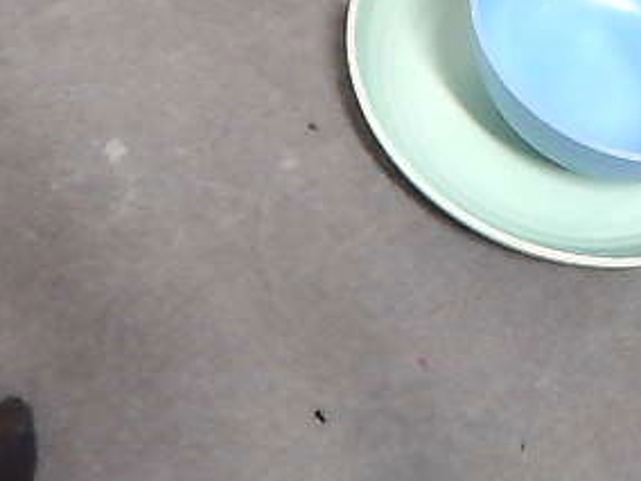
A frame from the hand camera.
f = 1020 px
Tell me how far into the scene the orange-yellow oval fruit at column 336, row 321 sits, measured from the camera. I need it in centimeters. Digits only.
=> not in the image
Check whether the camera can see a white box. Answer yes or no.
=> no
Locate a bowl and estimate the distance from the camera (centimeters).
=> column 637, row 14, 44.3cm
